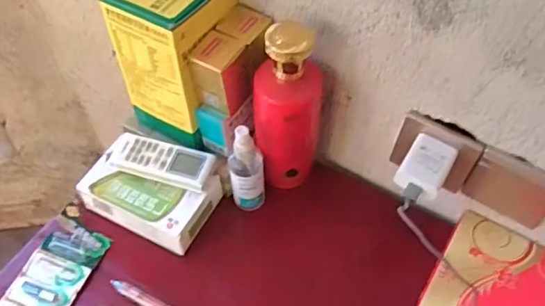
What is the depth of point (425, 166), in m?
0.530
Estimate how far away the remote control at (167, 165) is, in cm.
62.6
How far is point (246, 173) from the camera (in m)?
0.587
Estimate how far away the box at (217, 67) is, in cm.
58.1
